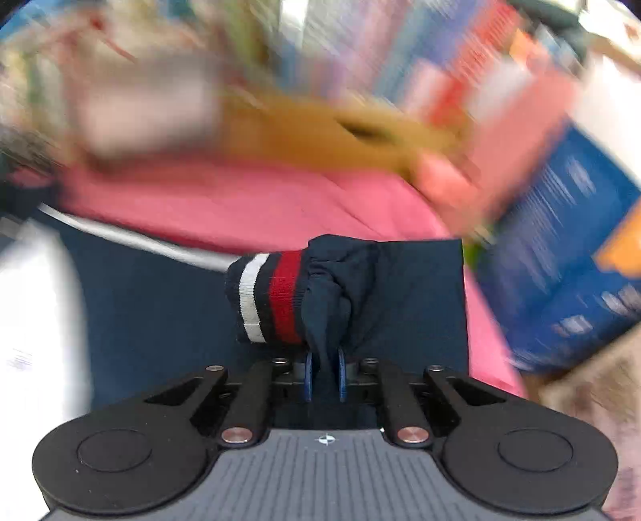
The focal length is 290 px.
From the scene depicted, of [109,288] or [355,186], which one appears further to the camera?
[355,186]

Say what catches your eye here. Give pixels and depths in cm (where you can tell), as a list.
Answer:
- blanket (248, 208): 28.4 cm
- blue box (569, 256)

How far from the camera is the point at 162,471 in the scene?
4.0cm

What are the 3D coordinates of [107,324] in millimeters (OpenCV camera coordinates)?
(-151, 34, 163)

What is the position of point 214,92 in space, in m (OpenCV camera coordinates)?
(-0.105, -0.171, 0.228)

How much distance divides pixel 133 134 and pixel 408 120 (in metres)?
0.304

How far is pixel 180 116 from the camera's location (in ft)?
0.768

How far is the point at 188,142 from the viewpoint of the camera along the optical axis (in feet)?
0.839

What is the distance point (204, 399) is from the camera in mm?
68

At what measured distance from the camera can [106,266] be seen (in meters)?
0.190

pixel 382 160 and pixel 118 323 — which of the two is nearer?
pixel 118 323

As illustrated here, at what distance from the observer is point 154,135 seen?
0.794 ft

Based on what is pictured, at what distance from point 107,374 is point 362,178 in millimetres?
308

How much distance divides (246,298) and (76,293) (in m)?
0.161

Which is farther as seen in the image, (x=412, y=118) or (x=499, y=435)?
(x=412, y=118)

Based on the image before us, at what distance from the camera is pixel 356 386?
0.296 feet

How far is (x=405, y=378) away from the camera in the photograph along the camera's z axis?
8.2cm

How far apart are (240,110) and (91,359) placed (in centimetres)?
25.3
